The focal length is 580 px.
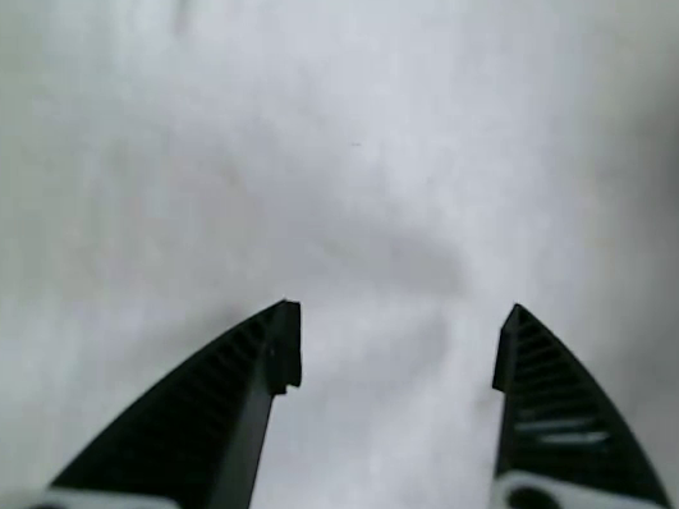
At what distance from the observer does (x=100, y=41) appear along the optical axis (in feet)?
0.44

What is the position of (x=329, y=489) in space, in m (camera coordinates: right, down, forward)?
(-0.003, 0.059, 0.148)

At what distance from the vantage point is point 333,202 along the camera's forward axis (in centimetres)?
13.9

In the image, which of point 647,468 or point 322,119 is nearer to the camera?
point 647,468

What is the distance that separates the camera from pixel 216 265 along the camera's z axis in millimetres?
140

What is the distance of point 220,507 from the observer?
3.35 inches

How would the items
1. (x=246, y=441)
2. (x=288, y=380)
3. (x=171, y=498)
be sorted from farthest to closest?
(x=288, y=380) > (x=246, y=441) > (x=171, y=498)

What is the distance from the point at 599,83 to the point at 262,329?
97 mm

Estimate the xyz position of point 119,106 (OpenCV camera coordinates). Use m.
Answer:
(-0.052, -0.035, 0.136)

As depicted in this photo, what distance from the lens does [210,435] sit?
92mm

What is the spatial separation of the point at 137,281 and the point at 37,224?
2.7 centimetres

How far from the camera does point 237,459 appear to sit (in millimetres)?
95

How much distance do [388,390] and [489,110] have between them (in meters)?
0.07

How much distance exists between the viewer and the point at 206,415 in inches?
3.81

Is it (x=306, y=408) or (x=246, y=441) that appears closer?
(x=246, y=441)

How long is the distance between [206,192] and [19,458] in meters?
0.08

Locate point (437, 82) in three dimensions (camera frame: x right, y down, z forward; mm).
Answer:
(23, -41, 136)

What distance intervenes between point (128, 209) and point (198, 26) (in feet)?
0.15

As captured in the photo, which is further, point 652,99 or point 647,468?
point 652,99

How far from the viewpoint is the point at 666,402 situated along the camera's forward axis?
146 millimetres

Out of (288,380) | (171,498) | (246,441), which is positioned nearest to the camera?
(171,498)

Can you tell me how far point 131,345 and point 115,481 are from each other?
6.5cm

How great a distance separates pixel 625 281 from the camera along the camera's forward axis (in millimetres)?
142
